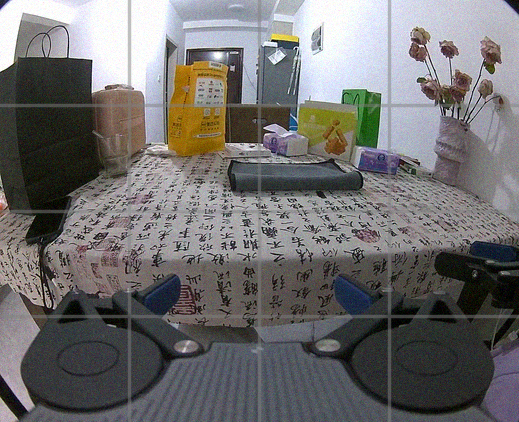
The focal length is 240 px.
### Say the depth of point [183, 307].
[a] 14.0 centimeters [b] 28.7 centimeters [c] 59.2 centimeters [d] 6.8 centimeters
b

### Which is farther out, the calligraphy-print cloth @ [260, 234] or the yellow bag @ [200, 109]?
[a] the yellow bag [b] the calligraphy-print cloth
a

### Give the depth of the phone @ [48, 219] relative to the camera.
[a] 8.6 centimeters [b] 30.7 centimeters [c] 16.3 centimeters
b

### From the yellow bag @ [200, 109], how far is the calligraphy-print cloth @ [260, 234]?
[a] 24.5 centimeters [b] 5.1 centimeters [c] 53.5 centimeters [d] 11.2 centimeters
c

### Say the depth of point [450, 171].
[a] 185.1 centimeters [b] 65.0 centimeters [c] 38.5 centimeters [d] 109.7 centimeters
b

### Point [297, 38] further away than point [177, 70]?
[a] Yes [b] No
a

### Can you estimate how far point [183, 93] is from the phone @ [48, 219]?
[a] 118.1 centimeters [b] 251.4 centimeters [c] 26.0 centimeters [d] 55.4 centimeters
d

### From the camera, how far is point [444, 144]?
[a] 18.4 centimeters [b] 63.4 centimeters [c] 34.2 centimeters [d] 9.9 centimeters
b

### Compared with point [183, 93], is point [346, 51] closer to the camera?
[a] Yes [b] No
b

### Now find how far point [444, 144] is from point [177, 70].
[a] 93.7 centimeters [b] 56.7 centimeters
a

